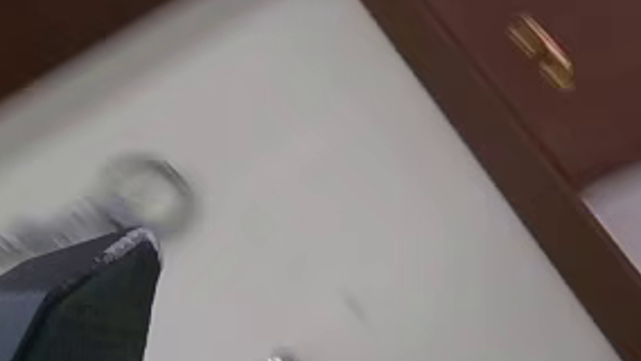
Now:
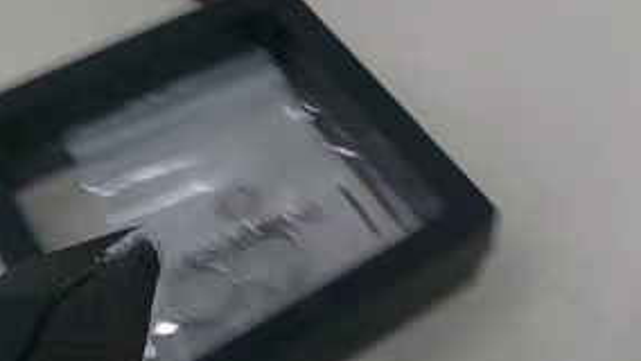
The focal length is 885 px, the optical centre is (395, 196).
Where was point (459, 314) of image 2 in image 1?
out of view
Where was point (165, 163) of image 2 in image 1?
out of view
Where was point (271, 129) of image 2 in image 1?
out of view
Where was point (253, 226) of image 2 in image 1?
out of view
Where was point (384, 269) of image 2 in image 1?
out of view
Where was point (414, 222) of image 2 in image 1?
out of view
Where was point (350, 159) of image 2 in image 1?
out of view
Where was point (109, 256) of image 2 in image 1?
on the gripper
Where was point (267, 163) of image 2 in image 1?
out of view
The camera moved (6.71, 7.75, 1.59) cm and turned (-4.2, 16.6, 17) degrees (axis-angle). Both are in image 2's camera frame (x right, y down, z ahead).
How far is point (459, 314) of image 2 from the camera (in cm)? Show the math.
Match in image 1: out of view, so can't triangulate
Estimated depth ≈ 15.1 cm
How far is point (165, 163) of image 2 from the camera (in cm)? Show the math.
Match in image 1: out of view, so can't triangulate
Estimated depth ≈ 16.0 cm
